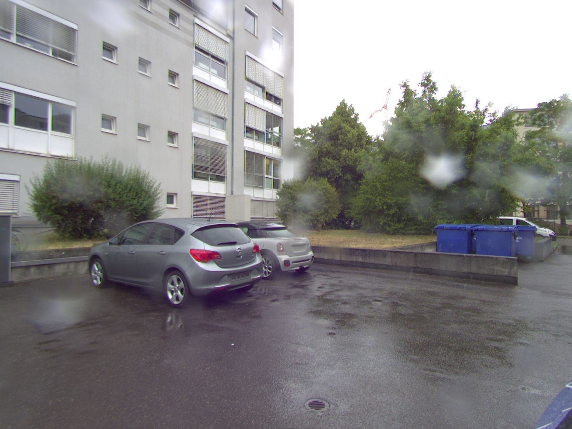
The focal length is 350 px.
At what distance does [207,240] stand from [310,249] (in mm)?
4092

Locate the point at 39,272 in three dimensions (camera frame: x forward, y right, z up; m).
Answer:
(8.54, -5.84, -1.33)

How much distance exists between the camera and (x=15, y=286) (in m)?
7.66

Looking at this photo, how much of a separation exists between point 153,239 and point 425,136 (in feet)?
48.0

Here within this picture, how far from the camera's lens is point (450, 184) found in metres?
16.3

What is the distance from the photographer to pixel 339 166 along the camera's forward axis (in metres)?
35.0

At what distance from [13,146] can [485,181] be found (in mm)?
20798

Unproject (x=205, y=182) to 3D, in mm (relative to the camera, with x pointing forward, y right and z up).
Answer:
(20346, -4610, 1780)

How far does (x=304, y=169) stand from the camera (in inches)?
1485

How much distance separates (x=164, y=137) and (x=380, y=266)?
13.2 m

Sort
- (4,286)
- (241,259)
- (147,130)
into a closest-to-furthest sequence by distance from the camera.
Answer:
(241,259), (4,286), (147,130)

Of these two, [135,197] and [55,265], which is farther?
[135,197]

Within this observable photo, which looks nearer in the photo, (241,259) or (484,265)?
(241,259)

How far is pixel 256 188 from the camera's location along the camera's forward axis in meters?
24.3

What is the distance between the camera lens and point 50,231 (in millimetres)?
12913

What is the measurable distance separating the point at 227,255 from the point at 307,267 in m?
4.13

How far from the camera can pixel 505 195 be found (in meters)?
16.8

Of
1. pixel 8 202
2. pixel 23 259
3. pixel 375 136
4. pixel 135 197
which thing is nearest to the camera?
pixel 23 259

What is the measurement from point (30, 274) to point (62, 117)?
1048 centimetres

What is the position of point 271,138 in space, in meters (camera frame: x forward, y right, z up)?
(25.85, -1.04, 5.36)

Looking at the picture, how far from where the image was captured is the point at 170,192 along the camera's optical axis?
18.3 meters

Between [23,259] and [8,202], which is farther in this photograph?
[8,202]

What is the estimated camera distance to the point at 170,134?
735 inches
